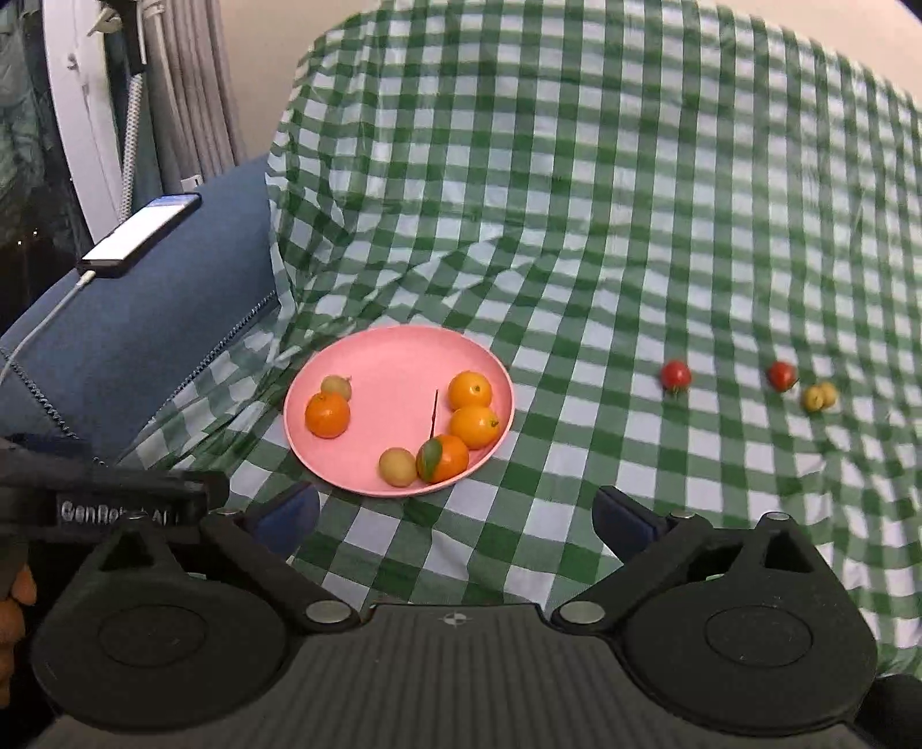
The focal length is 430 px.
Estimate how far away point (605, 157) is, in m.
0.541
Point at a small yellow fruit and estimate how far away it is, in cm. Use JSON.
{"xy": [820, 396], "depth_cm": 35.5}
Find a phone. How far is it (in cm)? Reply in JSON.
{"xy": [142, 234], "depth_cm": 33.2}
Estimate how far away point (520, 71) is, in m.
0.512
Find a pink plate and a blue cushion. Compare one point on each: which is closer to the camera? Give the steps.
Pink plate: at (398, 363), depth ≈ 42.3 cm
Blue cushion: at (133, 323), depth ≈ 30.3 cm
Depths: 30.3 < 42.3
Closer: blue cushion
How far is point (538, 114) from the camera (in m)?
0.535
